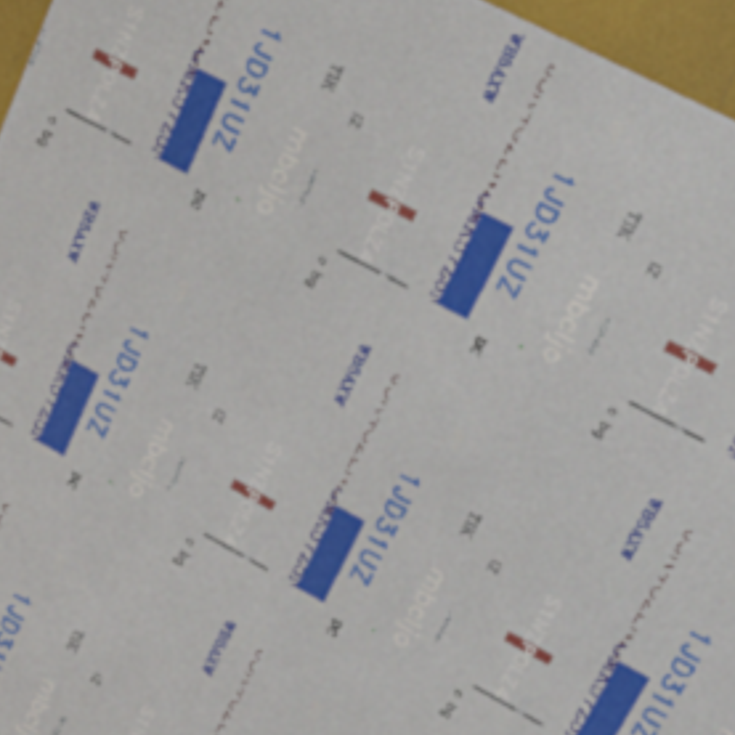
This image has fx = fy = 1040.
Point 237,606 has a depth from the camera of 220 mm.
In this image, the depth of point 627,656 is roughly 200 mm.
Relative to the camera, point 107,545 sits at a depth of 228 mm.
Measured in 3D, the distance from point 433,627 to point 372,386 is 51 mm.
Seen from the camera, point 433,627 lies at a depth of 210 mm.
